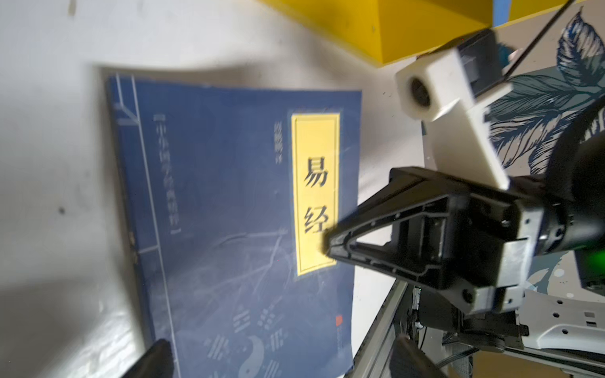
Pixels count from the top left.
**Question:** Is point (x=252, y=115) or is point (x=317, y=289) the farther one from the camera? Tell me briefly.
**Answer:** Farther: point (x=317, y=289)

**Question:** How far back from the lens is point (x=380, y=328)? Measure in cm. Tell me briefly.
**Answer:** About 37.0 centimetres from the camera.

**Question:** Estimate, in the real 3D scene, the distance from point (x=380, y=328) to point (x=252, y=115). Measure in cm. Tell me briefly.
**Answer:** 34.1 centimetres or so.

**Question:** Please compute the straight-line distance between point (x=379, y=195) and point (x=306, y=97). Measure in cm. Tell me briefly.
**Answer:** 8.1 centimetres

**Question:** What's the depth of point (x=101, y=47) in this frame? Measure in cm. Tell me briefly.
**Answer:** 10.1 centimetres from the camera.

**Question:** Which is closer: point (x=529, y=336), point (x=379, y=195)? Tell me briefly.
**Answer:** Point (x=379, y=195) is closest.

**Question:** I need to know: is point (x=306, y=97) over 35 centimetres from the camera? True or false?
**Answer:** False.

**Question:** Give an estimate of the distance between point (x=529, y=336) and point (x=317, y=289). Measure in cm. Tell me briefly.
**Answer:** About 36.4 centimetres.

